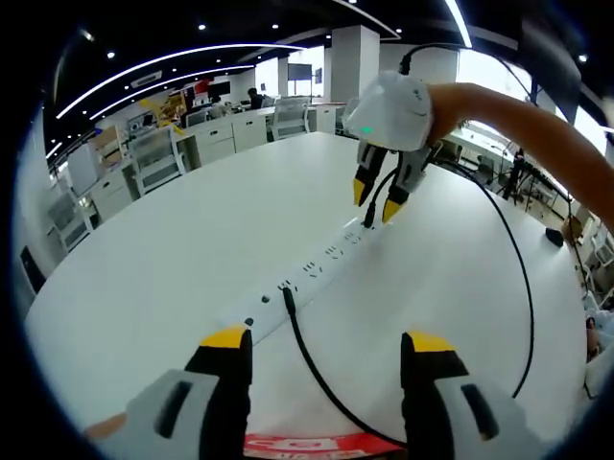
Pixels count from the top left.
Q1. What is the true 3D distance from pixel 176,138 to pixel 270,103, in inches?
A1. About 110.4 inches.

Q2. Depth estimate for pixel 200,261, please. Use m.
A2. That's 0.258 meters.

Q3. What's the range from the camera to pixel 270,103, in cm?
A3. Estimated at 348.5 centimeters.

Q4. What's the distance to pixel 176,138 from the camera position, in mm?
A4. I'd estimate 1397 millimeters.

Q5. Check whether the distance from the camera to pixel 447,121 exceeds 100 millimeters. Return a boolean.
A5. true

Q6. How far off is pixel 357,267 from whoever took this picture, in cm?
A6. Roughly 25.5 centimeters from the viewpoint.

